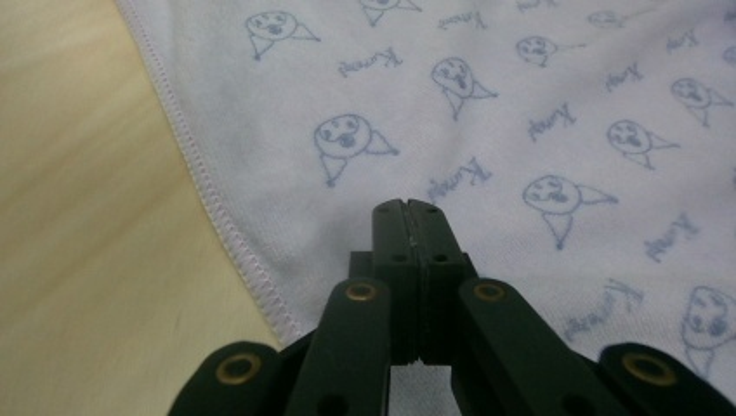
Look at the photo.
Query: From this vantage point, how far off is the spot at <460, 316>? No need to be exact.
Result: 7 centimetres
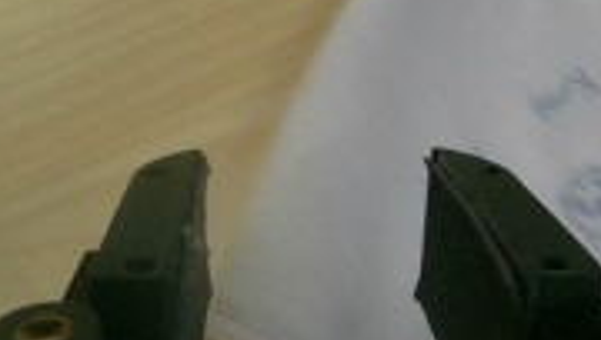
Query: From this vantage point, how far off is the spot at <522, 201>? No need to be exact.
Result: 9 centimetres
